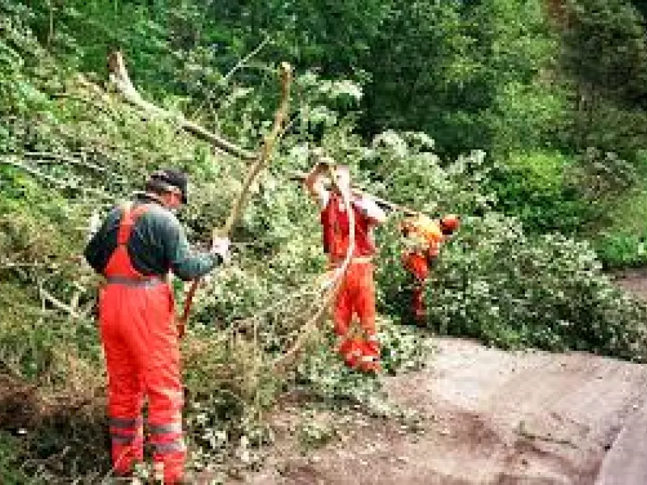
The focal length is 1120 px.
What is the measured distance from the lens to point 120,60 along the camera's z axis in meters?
12.0

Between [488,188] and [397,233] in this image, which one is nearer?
[397,233]

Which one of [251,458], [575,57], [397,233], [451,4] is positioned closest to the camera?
[251,458]

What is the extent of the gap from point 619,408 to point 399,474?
9.69 ft

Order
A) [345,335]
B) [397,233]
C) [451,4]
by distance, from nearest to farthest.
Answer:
1. [345,335]
2. [397,233]
3. [451,4]

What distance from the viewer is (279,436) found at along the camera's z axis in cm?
806

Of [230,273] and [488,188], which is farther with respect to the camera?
[488,188]

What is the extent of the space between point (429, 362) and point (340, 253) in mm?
1719

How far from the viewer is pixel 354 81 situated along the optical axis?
649 inches

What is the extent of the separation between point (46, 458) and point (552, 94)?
16.4 metres

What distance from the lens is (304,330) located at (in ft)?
27.0

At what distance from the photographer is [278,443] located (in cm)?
796

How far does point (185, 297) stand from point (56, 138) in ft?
8.70

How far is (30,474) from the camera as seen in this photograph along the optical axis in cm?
697

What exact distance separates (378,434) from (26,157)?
4363 millimetres

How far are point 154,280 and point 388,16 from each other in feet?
34.5

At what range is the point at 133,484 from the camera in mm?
6763

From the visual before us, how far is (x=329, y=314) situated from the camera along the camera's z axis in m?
9.36

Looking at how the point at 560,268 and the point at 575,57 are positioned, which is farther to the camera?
the point at 575,57

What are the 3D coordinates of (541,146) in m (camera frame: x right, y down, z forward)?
(4.24, -1.86, 21.71)

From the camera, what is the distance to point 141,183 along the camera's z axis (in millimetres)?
10391

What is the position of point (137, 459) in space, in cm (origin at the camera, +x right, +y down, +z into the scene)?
(-117, 136, 702)

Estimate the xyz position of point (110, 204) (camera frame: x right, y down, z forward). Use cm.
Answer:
(-191, -34, 1003)
